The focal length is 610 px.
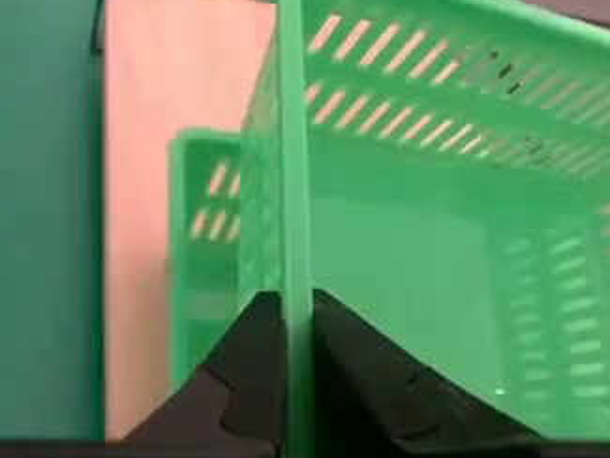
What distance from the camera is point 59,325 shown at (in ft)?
0.785

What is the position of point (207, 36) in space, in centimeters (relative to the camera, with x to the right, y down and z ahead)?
(-4.8, -9.4, 29.2)

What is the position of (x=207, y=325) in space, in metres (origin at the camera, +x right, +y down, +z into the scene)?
(-0.031, 0.031, 0.191)

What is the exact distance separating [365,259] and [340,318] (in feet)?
0.288

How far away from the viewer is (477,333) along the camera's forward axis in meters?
0.193

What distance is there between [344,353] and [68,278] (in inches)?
7.90

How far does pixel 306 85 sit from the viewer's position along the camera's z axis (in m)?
0.160

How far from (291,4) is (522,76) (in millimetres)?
81

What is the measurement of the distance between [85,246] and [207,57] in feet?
0.349

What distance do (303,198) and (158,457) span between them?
0.070 m

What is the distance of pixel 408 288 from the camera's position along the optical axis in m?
0.184

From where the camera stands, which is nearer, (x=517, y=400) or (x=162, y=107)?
(x=517, y=400)

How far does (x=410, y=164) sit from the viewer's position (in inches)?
7.71

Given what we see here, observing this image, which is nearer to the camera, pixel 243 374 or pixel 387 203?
pixel 243 374

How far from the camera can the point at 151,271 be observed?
22.1 centimetres

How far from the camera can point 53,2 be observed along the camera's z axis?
321 millimetres

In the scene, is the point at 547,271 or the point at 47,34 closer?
the point at 547,271

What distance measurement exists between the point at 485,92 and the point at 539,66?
0.015 metres

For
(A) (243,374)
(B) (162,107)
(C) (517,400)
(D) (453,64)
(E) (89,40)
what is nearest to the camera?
(A) (243,374)

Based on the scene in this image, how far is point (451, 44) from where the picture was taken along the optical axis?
0.155 meters

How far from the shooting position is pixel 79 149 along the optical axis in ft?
0.929

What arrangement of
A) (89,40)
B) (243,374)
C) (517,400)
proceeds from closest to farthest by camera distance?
(243,374), (517,400), (89,40)

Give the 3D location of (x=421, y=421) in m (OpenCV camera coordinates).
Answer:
(0.011, 0.019, 0.064)
